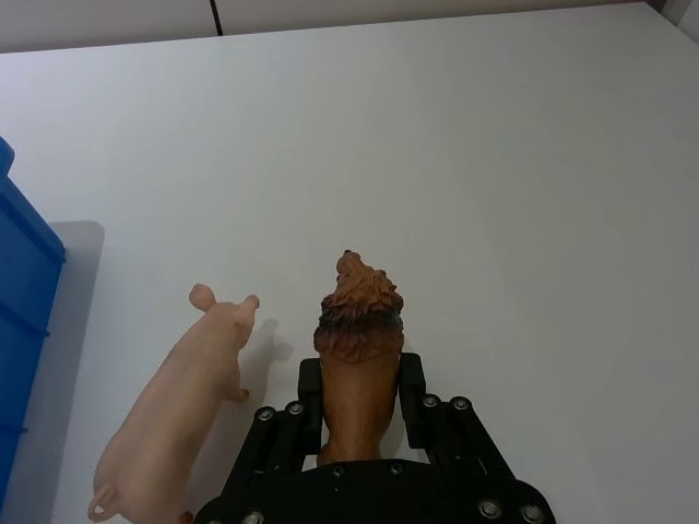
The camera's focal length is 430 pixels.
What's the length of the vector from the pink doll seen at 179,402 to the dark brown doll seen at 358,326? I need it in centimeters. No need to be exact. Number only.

7

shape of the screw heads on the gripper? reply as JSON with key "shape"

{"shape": "round"}

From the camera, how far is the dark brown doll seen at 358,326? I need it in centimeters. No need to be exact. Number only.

15

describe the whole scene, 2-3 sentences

A black gripper at the bottom of the view has a brown animal figure with a shaggy mane between its fingers, over a white surface. A pink toy pig lies to the left of the gripper. Part of a blue plastic container shows at the left edge.

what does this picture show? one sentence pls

A black robot gripper around a brown maned toy animal on a white table, with a pink toy pig and part of a blue bin to the left.

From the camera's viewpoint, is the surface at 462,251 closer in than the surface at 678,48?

yes

